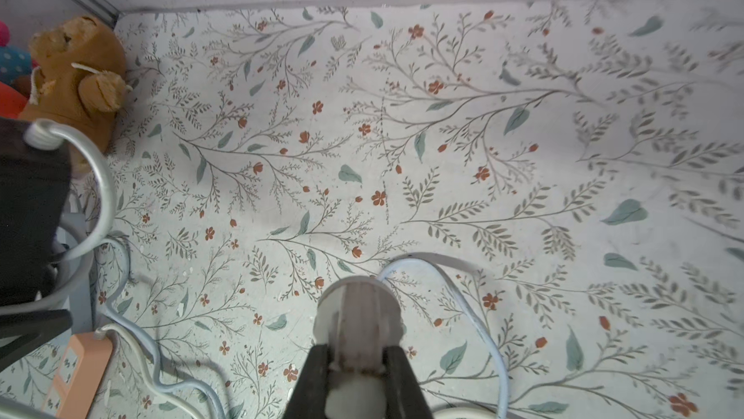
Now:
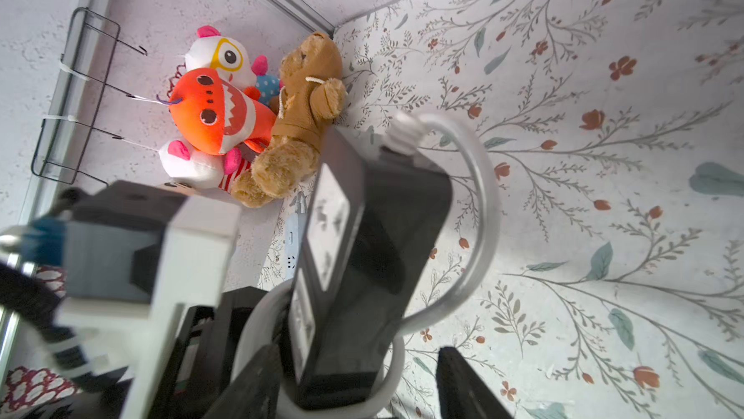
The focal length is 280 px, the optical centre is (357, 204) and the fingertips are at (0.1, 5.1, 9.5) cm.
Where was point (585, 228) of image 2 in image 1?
[299, 204]
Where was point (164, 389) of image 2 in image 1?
out of view
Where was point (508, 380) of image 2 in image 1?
[257, 312]
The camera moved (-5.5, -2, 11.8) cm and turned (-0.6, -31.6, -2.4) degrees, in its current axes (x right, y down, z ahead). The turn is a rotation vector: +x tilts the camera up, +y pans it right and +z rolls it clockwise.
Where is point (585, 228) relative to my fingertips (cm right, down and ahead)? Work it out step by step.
Same point in image 1: (299, 204)
Lens distortion: small
Without the rotation = (299, 204) rotated by (0.6, 31.6, 2.4) degrees = (458, 202)
Shift in x = 458 − 585 = -127 px
Pixels from centre = 458 − 357 = 101 px
Depth = (focal length × move right − pixels from centre × move ahead) ÷ shift = (280 × (-5.5) − 101 × 11.8) ÷ (-127) = (-1540 − 1191.8) ÷ (-127) = -2731.8 ÷ (-127) = 21.5 cm
Right of the camera ≈ 17.6 cm
Down from the camera ≈ 1.7 cm
Offset = (right, down, depth) − fingertips = (17.6, 1.7, 21.5) − (0.1, 5.1, 9.5) = (17.5, -3.4, 12.0) cm
Between the fingers? no
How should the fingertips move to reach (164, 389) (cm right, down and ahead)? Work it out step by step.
Same point in image 1: out of view, so can't triangulate
Depth ≈ 9.7 cm
Right of the camera ≈ -6.7 cm
Down from the camera ≈ 6.0 cm
Offset = (right, down, depth) − fingertips = (-6.7, 6.0, 9.7) − (0.1, 5.1, 9.5) = (-6.8, 0.9, 0.2) cm
Between the fingers? no
